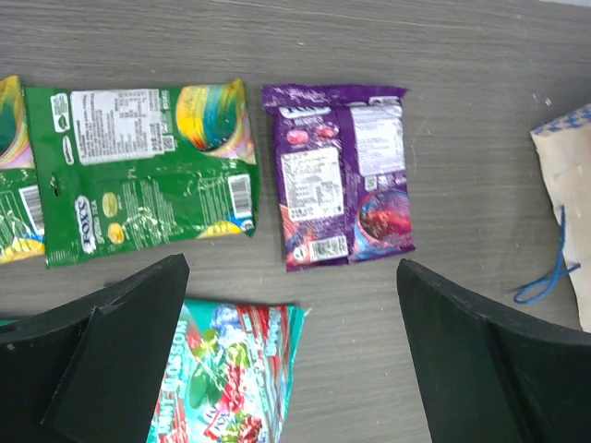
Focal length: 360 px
- How far should you strafe to line up with the purple packet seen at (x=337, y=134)? Answer in meters. Roughly is fine. Tell me briefly.
- Estimate: 0.04 m to the right.
- What is the distance that the fingertips are from the paper bag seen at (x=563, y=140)? Answer in meters. Roughly is fine. Tell me briefly.
- roughly 0.38 m
- how far ahead along the gripper direction is the purple packet
Answer in meters. Roughly is fine. Tell me briefly.
- Approximately 0.18 m.
